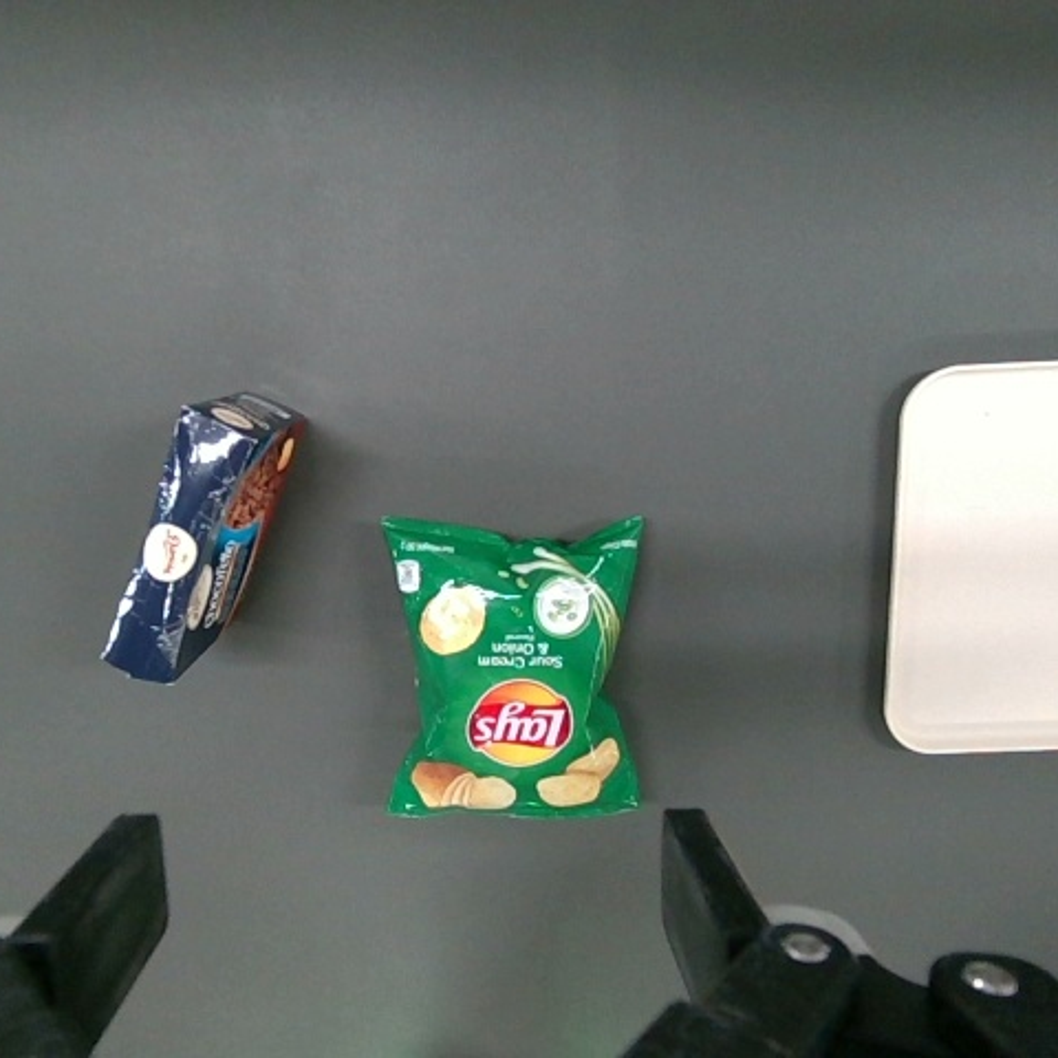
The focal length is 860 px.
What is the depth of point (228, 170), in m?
0.517
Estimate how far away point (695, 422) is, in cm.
54.5
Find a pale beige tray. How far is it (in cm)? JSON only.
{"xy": [1028, 596], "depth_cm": 56.5}
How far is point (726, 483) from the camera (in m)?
0.553
